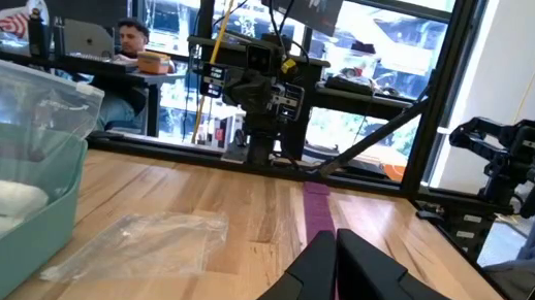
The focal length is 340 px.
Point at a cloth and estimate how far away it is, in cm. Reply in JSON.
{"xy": [0, 197], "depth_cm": 34.8}
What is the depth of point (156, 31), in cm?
277.8
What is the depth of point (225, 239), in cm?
46.0
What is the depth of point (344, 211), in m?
0.678
